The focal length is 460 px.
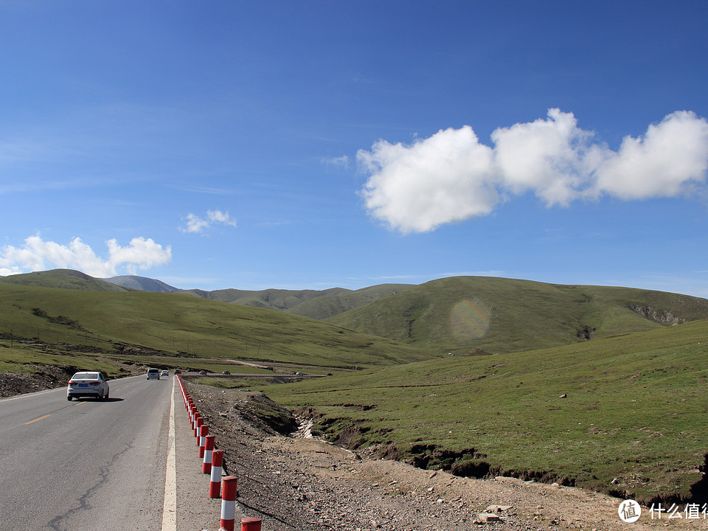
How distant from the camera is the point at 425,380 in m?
64.0

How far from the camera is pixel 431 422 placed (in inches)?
1137

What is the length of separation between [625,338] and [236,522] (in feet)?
240

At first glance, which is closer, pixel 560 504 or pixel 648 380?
pixel 560 504

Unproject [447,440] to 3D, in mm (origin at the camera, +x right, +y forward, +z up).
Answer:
(4554, 22710, -8586)

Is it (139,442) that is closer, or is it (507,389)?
(139,442)

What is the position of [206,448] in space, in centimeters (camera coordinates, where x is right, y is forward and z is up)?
(-402, 1254, -499)

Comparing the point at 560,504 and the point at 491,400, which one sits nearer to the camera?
the point at 560,504

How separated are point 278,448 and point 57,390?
105ft

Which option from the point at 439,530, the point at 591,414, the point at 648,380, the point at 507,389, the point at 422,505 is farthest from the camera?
the point at 507,389

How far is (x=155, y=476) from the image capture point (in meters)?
12.4

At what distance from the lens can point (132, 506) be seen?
9.81 meters

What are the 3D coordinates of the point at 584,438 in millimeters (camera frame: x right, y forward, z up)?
(10117, 20521, -7617)

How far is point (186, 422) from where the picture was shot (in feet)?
78.9

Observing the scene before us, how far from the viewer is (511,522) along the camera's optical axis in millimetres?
13231

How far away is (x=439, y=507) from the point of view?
582 inches

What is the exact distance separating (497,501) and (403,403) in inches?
1028

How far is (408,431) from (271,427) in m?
10.8

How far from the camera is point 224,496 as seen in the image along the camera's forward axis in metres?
7.62

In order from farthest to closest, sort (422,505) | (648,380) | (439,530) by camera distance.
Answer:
(648,380), (422,505), (439,530)

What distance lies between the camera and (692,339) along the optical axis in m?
48.7

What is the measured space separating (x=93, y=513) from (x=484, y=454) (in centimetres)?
1554

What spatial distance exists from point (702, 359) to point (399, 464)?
2669 centimetres
